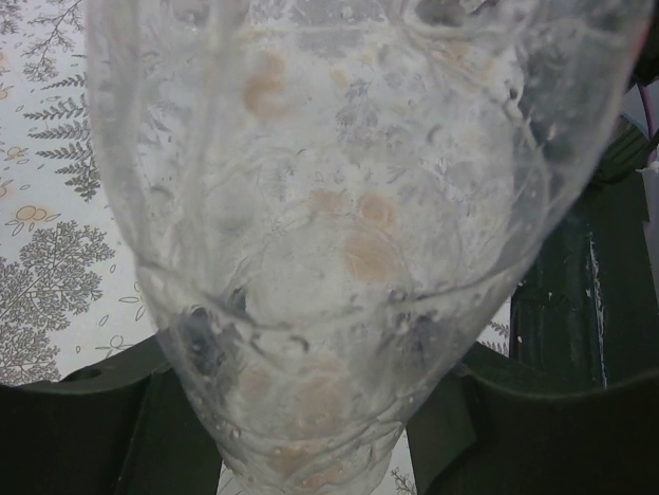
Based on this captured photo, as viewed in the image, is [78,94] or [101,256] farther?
[78,94]

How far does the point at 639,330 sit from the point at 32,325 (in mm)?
407

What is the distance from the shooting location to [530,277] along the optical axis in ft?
1.049

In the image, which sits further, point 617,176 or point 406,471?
point 617,176

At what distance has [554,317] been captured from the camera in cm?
30.6

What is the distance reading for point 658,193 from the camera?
404 mm

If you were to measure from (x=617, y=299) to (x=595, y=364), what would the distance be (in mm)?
64

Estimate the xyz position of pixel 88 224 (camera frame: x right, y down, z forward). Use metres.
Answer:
(-0.153, -0.014, 0.257)

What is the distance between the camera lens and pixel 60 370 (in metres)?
0.213

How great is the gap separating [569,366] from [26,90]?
43.8 centimetres

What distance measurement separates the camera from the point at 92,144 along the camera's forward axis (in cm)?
28.7

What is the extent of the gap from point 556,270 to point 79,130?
14.72 inches

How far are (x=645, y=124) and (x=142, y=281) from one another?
521mm

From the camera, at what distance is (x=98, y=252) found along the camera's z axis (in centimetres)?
25.0

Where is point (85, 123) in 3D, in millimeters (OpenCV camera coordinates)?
(-178, -90, 295)

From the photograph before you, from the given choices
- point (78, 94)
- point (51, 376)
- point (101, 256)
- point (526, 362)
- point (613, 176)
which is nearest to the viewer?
point (51, 376)

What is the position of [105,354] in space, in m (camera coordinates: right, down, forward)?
(-0.123, 0.059, 0.222)

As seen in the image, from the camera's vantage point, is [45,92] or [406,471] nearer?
[406,471]

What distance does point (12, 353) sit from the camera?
0.695 ft

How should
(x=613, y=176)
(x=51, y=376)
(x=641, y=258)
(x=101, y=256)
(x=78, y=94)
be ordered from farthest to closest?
(x=613, y=176) → (x=641, y=258) → (x=78, y=94) → (x=101, y=256) → (x=51, y=376)

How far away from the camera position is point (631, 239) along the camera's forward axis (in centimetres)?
36.0

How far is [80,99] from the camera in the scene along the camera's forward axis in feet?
0.998

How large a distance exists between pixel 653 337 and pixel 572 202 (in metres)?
0.125
